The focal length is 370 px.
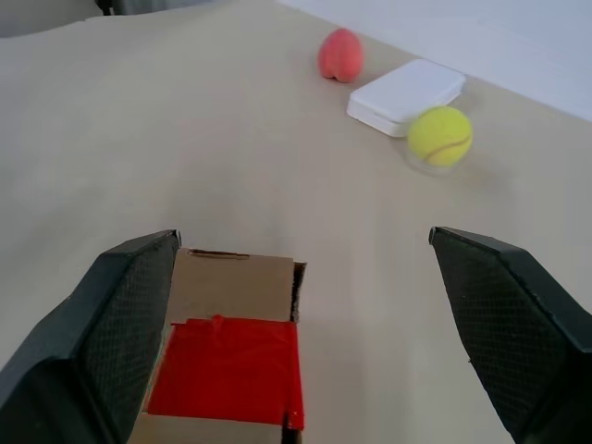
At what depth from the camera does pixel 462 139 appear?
0.352m

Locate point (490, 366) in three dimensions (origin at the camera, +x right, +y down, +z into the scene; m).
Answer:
(0.042, 0.031, 0.075)

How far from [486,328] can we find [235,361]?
11.3 centimetres

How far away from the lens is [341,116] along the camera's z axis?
1.496ft

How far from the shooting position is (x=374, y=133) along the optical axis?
16.99 inches

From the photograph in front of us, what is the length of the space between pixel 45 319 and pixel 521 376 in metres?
0.084

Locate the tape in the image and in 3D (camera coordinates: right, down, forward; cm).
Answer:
(227, 370), at (-2.7, 6.5, 15.6)

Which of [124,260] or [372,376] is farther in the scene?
[372,376]

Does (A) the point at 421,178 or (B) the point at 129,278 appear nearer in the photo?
(B) the point at 129,278

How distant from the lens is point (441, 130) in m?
0.358

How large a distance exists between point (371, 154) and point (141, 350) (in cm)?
36.1

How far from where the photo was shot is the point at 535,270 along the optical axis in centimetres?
6.9

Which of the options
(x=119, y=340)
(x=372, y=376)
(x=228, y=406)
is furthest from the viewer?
(x=372, y=376)

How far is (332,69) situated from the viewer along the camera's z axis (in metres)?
0.504

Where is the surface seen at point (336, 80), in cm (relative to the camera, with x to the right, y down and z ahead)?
(6.5, -20.2, 52.3)

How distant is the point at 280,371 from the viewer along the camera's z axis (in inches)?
6.16

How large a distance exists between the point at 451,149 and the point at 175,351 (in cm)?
31.3

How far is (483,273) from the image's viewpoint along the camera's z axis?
0.254 ft
